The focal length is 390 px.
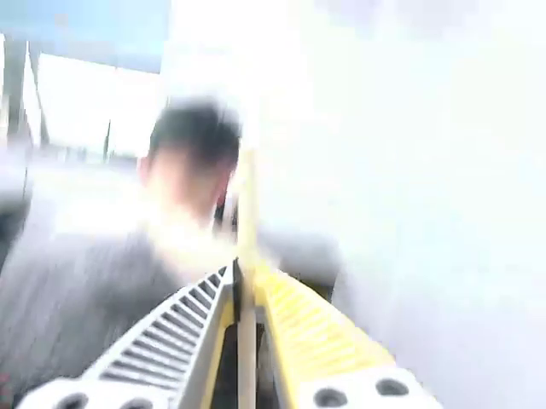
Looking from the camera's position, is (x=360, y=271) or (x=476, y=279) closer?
(x=476, y=279)

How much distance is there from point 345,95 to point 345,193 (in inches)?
15.69

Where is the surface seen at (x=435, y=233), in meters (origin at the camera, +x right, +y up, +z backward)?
(0.552, -0.111, -1.252)

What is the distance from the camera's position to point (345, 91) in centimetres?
156.1

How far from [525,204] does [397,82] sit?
0.693 m

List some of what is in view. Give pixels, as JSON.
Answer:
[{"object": "wooden chopstick", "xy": [246, 336]}]

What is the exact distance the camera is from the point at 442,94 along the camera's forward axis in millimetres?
1284

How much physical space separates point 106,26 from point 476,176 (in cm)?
217.8

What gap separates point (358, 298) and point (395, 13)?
1094mm

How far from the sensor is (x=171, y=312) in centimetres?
9.8

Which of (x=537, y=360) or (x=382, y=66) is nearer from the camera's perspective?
(x=537, y=360)

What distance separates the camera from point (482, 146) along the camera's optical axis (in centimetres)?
110.7

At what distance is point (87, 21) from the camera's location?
7.634 ft

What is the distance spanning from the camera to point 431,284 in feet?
4.092

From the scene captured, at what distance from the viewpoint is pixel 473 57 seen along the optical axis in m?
1.157

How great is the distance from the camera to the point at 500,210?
101.0 centimetres

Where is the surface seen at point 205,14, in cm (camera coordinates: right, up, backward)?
(-27.0, 85.0, -179.3)

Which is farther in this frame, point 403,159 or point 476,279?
point 403,159
